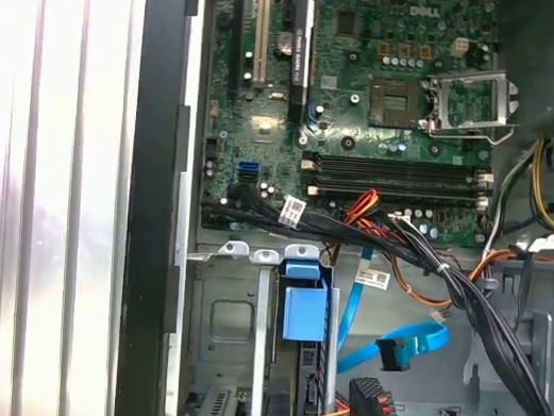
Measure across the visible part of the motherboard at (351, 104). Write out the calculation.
Real size ≈ 24.2 cm
Opposite edges: (209, 98), (496, 112)
Size in the image = sqrt((496 - 209)^2 + (112 - 98)^2) = 287 px
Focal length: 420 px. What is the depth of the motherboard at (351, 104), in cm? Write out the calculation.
Depth = focal length * real size / size in the image = 420 * 24.2 / 287 = 35.4 cm
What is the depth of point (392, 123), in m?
0.358
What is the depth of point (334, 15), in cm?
36.3
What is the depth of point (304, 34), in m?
0.289
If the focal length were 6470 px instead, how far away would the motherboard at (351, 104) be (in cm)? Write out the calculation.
Depth = focal length * real size / size in the image = 6470 * 24.2 / 287 = 545.6 cm
